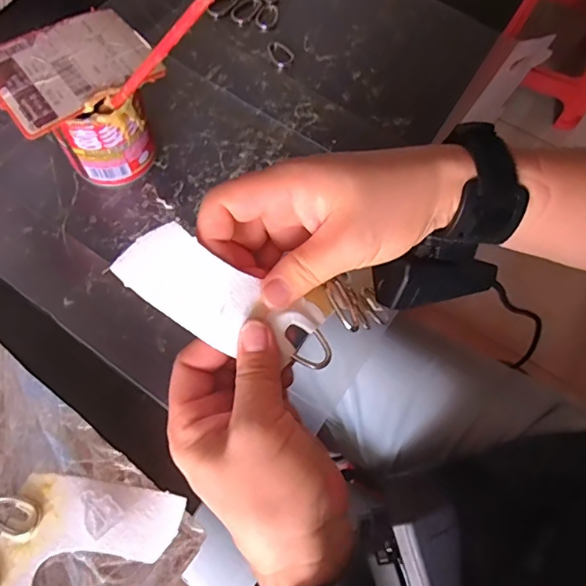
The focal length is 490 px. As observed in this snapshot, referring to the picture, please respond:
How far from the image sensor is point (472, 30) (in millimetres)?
443

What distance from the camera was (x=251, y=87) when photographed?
408mm

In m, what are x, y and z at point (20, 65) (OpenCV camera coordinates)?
(-0.176, -0.147, 0.317)

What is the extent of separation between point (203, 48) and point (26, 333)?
27.9cm

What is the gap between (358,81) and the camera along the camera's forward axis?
42.0 centimetres

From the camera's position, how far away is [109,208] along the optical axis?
36.3cm

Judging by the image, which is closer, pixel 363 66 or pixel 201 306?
pixel 201 306

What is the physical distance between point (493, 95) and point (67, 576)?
44.6 cm

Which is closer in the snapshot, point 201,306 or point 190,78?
point 201,306

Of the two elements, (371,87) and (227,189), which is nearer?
(227,189)

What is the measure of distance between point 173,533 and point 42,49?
316 mm

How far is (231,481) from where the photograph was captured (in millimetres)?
199

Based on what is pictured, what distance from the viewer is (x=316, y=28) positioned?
1.445ft

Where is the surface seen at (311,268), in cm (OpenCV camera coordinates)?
(0.9, -1.1, 22.8)

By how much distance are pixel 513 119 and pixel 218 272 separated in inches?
53.95

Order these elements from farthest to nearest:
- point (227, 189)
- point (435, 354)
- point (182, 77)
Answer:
1. point (435, 354)
2. point (182, 77)
3. point (227, 189)

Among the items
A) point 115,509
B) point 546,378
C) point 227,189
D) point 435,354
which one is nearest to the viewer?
point 227,189

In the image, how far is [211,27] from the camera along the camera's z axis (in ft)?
1.433

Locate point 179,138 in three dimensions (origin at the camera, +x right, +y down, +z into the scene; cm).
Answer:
(-9.0, -12.3, 39.0)

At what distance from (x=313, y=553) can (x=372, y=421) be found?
11.53 inches

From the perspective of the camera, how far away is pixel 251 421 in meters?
0.201

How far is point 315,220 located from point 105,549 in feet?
0.708

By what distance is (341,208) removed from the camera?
22.2 centimetres
